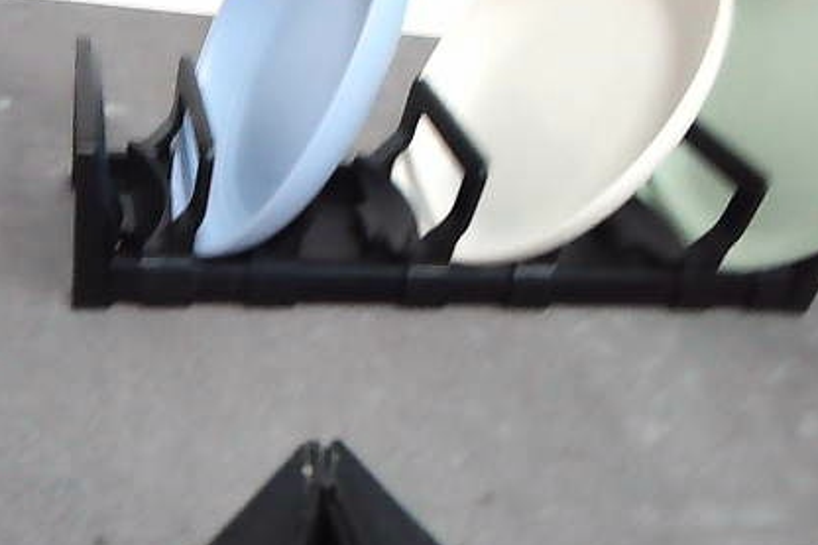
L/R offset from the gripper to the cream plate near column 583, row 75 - 13.5 centimeters right
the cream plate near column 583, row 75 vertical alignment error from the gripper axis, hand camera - 1.3 centimeters up
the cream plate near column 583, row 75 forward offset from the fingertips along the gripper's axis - 37.0 centimeters
